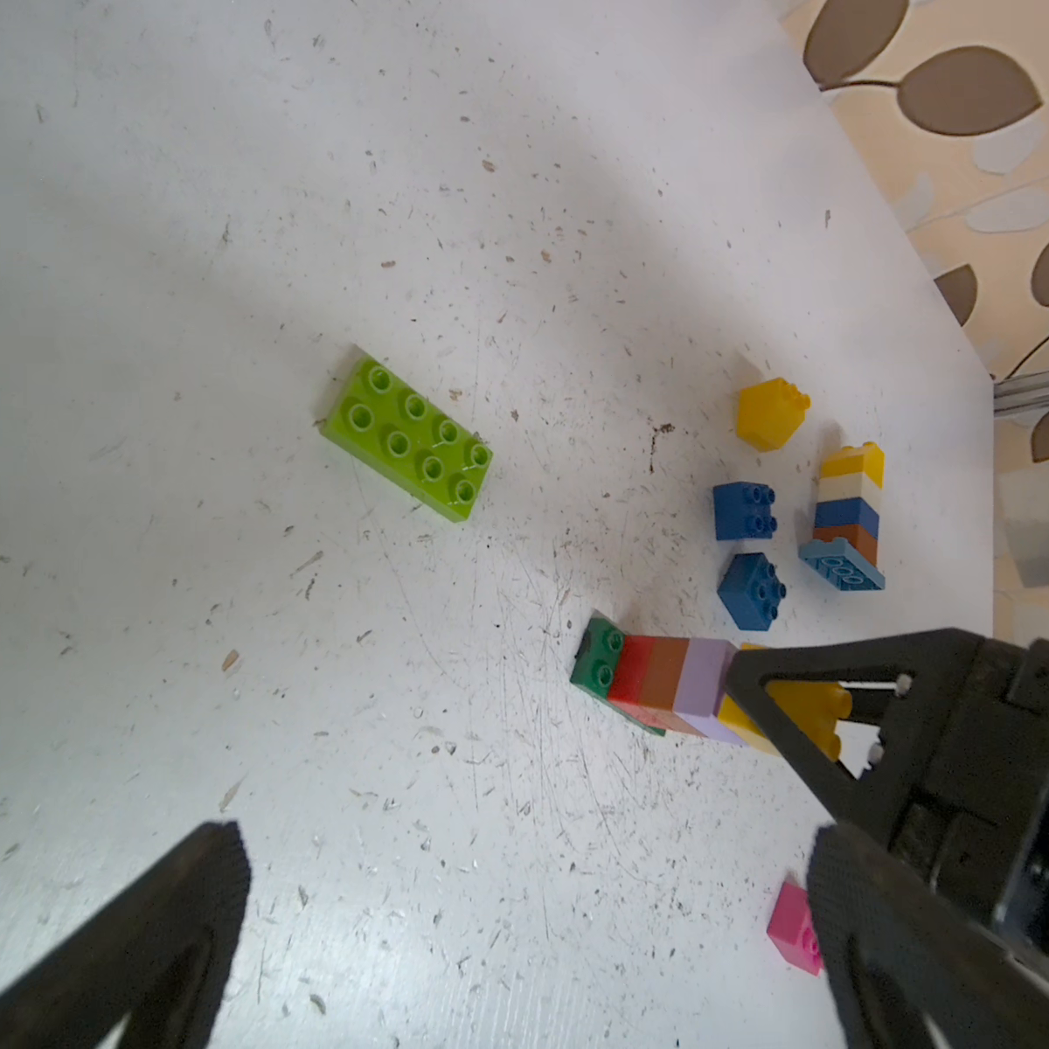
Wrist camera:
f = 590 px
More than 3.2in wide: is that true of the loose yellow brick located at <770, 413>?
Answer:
No
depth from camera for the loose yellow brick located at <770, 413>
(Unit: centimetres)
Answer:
36.5cm
